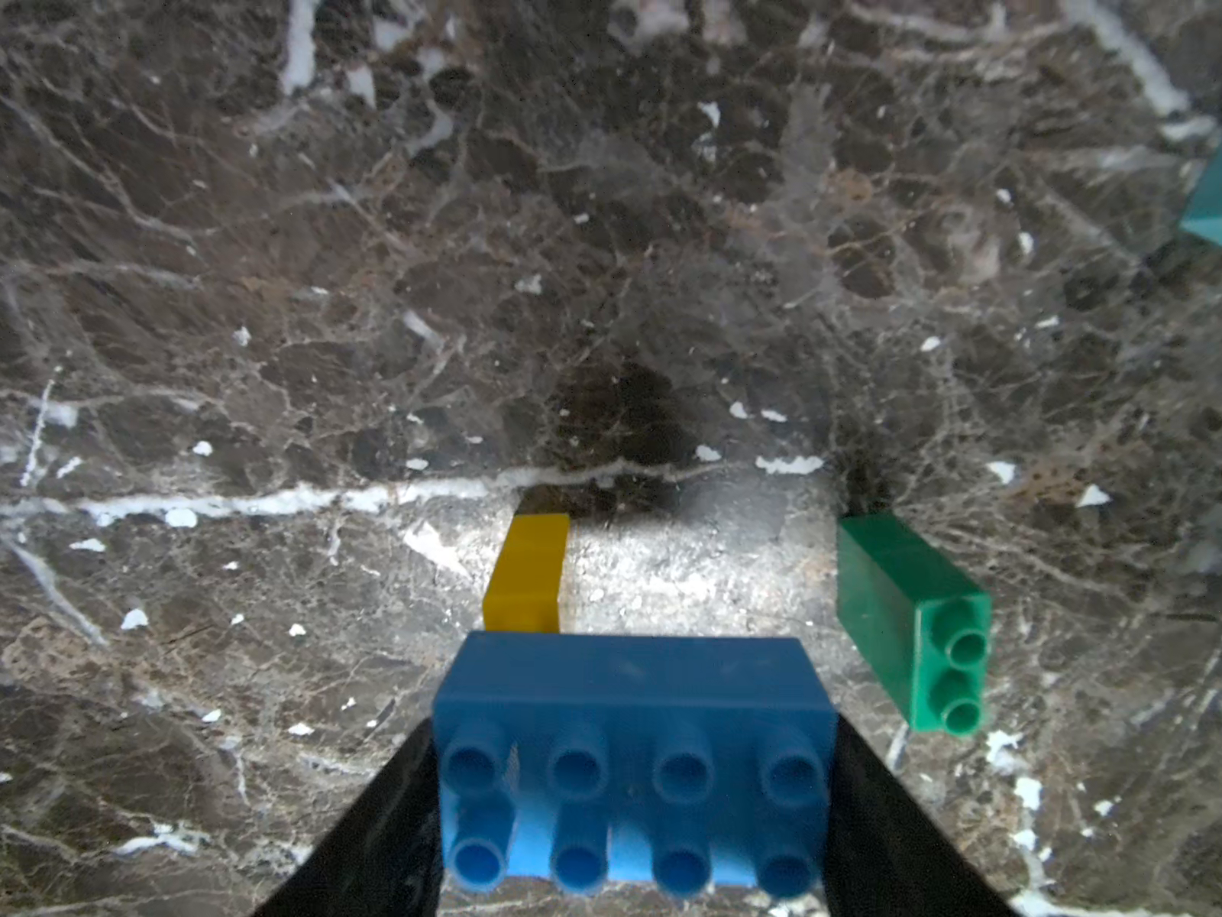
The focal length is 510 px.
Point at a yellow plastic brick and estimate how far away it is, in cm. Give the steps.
Location: (522, 594)
Edges: (494, 569), (561, 575)
Apparent span = sqrt((561 - 494)^2 + (575 - 569)^2) = 67 px
Physical span: about 1.6 cm
Depth = focal length * physical span / apparent span = 510 * 1.6 / 67 = 12.2 cm
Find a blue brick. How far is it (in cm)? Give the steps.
Location: (625, 753)
Edges: (440, 760), (830, 769)
Apparent span = sqrt((830 - 440)^2 + (769 - 760)^2) = 390 px
Physical span: about 5.8 cm
Depth = focal length * physical span / apparent span = 510 * 5.8 / 390 = 7.6 cm
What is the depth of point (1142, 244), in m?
0.124
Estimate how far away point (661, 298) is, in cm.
12.5
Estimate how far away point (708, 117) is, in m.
0.114
